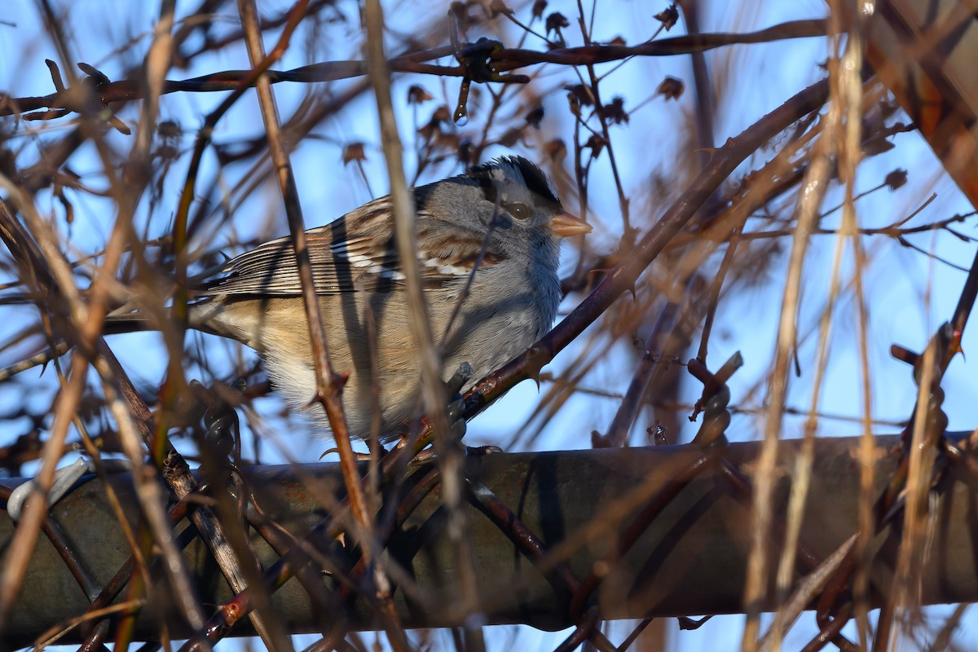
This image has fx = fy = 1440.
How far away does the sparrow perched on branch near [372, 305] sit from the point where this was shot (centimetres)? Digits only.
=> 39.0
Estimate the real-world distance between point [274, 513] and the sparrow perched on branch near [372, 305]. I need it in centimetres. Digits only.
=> 14.2
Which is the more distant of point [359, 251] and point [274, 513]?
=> point [359, 251]
